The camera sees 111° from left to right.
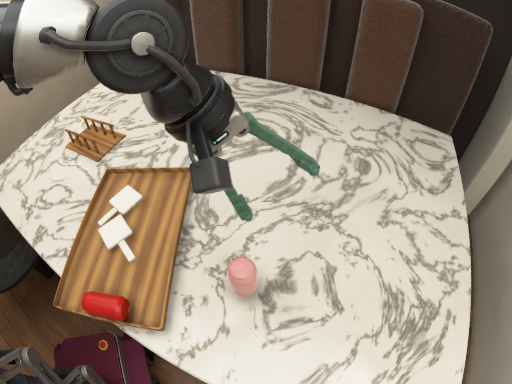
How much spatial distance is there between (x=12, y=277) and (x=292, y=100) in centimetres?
162.0

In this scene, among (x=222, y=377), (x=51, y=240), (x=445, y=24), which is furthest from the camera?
(x=445, y=24)

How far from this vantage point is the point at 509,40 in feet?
2.834

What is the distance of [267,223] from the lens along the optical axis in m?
0.740

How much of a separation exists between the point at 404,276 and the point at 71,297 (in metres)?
0.921

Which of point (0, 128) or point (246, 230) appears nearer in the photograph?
point (246, 230)

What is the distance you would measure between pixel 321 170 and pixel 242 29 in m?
0.969

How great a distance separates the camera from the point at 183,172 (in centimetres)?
86.2

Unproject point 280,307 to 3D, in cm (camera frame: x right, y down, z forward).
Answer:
(5.8, 27.4, 58.2)

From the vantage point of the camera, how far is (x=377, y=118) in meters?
1.110

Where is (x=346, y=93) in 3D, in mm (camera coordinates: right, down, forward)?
(466, -508, 1237)

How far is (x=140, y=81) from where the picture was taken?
6.01 inches

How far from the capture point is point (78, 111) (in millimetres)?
1205

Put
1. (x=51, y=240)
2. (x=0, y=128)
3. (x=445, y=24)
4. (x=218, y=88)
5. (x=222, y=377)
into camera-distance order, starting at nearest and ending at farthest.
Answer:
1. (x=218, y=88)
2. (x=222, y=377)
3. (x=51, y=240)
4. (x=445, y=24)
5. (x=0, y=128)

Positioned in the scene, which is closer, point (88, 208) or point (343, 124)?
point (88, 208)

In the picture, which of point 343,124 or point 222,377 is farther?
point 343,124

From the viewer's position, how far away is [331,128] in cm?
104.1

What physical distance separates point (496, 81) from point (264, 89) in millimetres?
1541

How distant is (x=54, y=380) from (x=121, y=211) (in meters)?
0.578

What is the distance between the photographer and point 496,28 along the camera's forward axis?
0.873 meters

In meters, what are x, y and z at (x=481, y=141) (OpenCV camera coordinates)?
(1.533, -0.343, 1.303)

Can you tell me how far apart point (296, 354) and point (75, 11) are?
649 millimetres

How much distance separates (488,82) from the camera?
112.9cm
